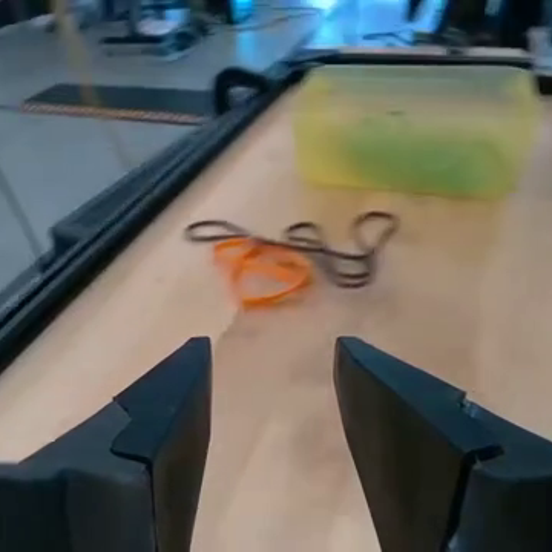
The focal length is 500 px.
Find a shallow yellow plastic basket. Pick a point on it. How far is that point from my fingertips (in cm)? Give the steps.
Where the fingertips would meet: pixel (277, 367), depth ~ 11.0 cm
Shallow yellow plastic basket: pixel (413, 129), depth ~ 37.1 cm
Forward = object depth - fingertip depth = 37.1 - 11.0 = 26.1 cm
Right of the fingertips ~ 12.6 cm
Down from the fingertips ~ -13.3 cm
Distance = sqrt(forward**2 + right**2 + down**2) = sqrt(26.1**2 + 12.6**2 + (-13.3)**2) = 31.9 cm
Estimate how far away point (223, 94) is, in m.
0.614
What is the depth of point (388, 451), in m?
0.080
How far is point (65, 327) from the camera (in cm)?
32.3
